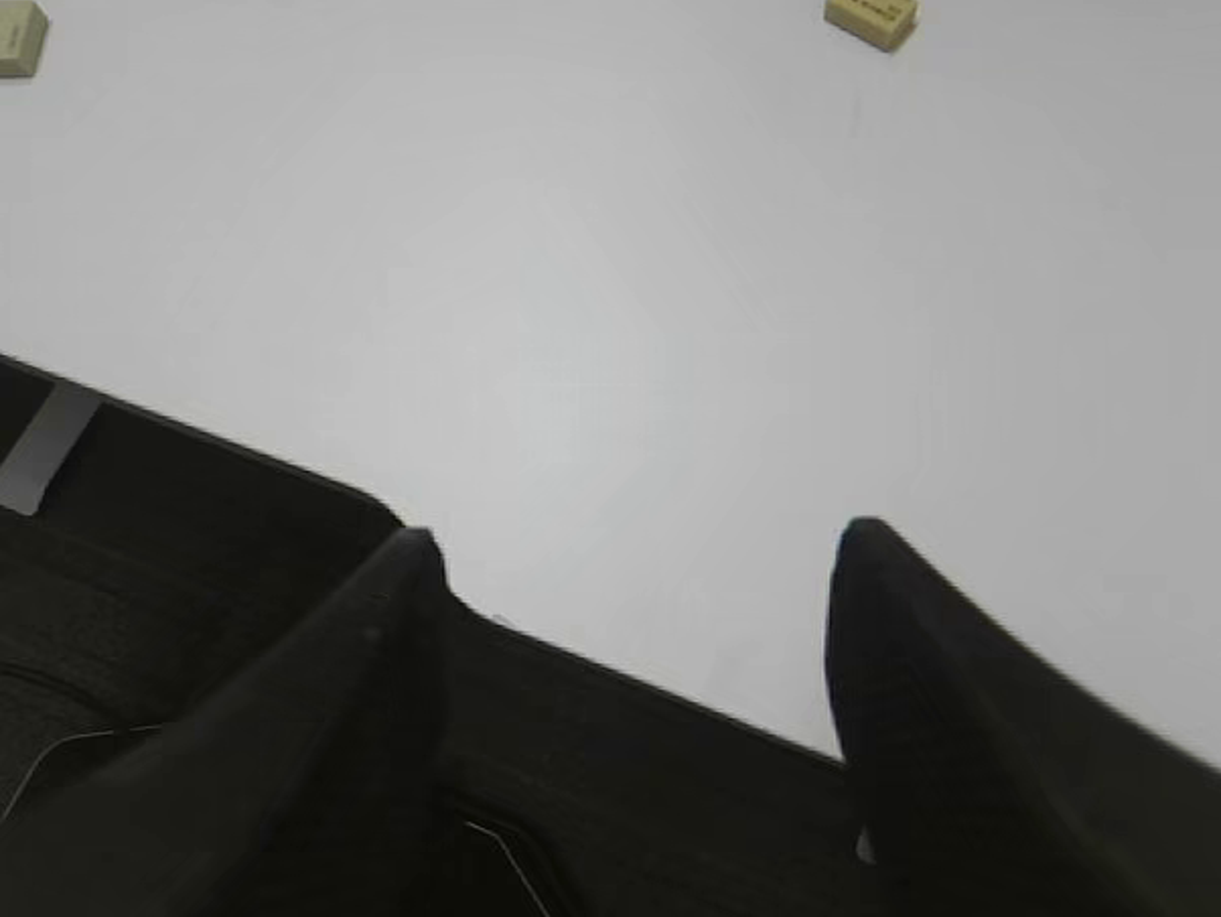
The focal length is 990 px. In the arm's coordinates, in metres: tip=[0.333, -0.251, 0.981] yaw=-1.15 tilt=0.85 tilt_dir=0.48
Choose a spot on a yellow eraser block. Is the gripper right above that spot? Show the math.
Yellow eraser block: at (867, 9)
Spot straight below the gripper: (694, 813)
Error right in the image ≈ 0.082 m
Error up in the image ≈ 0.273 m
Image right, in the arm's axes = (cos(yaw), sin(yaw)) = (cos(-1.15), sin(-1.15)) = (0.408, -0.913)
Image up, in the arm's axes = (-sin(yaw), cos(yaw)) = (0.913, 0.408)
Move = error right × image right + error up × image up = 0.082 × (0.408, -0.913) + 0.273 × (0.913, 0.408) = (0.283, 0.037) m
Target = tip + move = (0.333, -0.251) + (0.283, 0.037) = (0.616, -0.214) m
Distance to move = √(0.283² + 0.037²) = 0.285 m
Lined up (within 0.02 m)? 0.285 ≥ 0.02, so no
